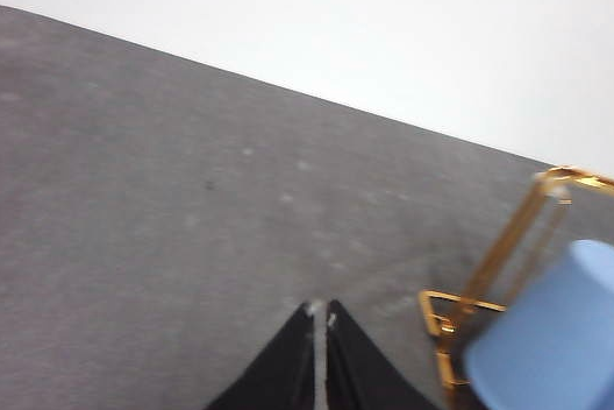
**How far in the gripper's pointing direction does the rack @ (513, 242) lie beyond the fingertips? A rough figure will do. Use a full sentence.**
Counting only the direction the gripper points, the rack @ (513, 242) is ahead of the jaw tips by 9 inches.

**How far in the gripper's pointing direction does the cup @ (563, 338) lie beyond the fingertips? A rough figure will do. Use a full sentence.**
Counting only the direction the gripper points, the cup @ (563, 338) is ahead of the jaw tips by 6 inches.

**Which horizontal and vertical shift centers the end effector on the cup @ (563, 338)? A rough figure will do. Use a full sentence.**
Pointing the fingers straight at the cup @ (563, 338) calls for a shift of 6 inches right and 5 inches down.

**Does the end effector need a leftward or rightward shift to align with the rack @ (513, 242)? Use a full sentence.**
The lateral correction needed for the rack @ (513, 242) is to the right.

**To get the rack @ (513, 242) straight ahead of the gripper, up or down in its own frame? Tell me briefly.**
The gripper should go down.

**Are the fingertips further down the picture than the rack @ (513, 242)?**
Yes.

